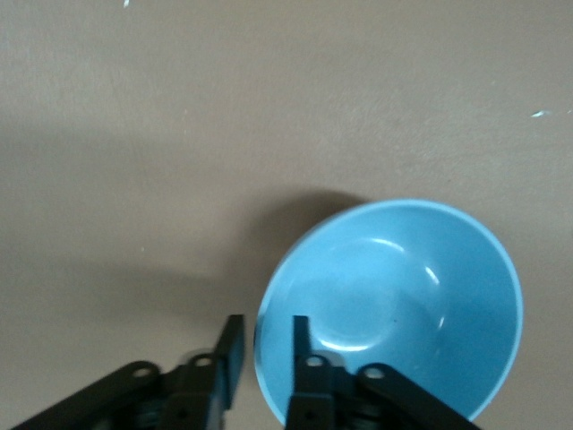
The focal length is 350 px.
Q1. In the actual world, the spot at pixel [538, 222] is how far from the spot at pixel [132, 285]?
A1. Straight line: 250 millimeters.

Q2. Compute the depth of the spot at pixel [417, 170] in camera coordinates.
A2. Approximately 202 millimeters.

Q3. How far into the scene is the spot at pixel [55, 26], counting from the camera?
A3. Close to 165 millimeters.

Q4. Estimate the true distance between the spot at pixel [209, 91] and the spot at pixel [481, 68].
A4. Looks like 152 millimeters.

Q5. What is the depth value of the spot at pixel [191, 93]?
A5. 179 millimeters.

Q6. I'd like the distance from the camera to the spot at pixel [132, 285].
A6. Around 194 millimeters.

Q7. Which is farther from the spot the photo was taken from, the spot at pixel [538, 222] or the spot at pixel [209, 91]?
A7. The spot at pixel [538, 222], by depth.

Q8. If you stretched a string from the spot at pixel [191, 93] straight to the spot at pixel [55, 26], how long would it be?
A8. 69 millimeters or so.

